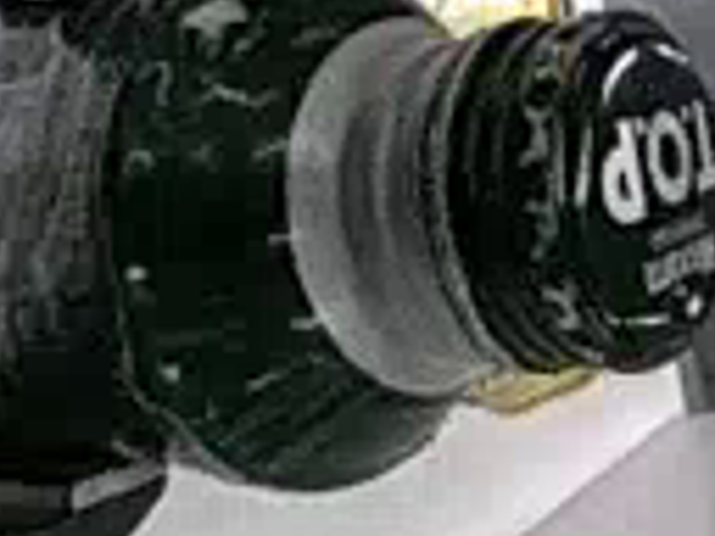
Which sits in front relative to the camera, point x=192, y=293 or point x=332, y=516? point x=192, y=293
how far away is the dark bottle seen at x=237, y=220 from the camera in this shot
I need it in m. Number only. 0.131
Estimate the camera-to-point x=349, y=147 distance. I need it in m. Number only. 0.132
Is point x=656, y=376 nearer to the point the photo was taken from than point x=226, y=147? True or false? false
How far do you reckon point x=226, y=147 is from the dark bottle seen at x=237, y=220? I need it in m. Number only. 0.008
